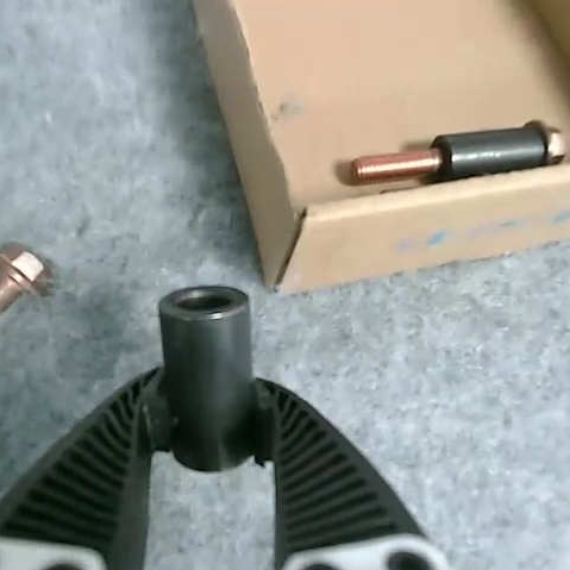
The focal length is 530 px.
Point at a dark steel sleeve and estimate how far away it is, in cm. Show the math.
Position in the image: (207, 381)
Opposite edges: (201, 287), (215, 471)
Apparent size = sqrt((215 - 201)^2 + (471 - 287)^2) = 185 px
True size ≈ 3.9 cm
Depth = focal length * true size / apparent size = 530 * 3.9 / 185 = 11.2 cm
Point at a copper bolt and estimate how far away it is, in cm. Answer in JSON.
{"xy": [19, 273], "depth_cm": 16.0}
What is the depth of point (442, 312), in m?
0.18
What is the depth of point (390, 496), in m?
0.09
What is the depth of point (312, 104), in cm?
20.5
